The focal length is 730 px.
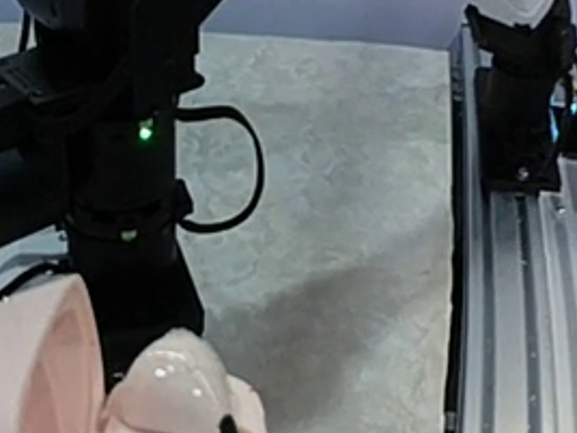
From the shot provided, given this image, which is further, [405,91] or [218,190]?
[405,91]

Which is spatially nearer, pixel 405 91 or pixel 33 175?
pixel 33 175

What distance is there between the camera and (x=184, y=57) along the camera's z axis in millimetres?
282

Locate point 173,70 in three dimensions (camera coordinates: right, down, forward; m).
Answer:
(-0.045, -0.058, 0.282)

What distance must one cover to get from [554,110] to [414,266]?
0.22 m

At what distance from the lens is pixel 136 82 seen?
273 millimetres

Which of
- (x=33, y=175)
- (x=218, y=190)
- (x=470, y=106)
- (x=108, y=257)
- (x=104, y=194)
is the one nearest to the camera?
(x=33, y=175)

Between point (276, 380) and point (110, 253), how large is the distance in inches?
6.29

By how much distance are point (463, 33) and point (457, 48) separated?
22 millimetres

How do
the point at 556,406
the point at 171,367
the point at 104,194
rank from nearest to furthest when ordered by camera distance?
the point at 171,367 < the point at 104,194 < the point at 556,406

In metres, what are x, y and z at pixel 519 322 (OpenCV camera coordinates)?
(0.159, 0.073, 0.485)

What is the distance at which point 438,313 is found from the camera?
492 millimetres

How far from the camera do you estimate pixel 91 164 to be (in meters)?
0.30

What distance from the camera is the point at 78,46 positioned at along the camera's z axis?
27.5 centimetres

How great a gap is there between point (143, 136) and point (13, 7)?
2.432 ft

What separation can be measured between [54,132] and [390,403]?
0.27 metres

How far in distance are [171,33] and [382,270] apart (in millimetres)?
296

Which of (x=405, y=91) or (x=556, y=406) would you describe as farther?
(x=405, y=91)

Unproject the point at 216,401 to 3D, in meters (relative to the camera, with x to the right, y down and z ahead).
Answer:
(-0.008, 0.021, 0.083)

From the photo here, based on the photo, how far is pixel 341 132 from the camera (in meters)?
0.66

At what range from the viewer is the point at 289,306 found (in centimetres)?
49.7

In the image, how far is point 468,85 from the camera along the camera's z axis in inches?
28.56

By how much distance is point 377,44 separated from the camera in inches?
31.30
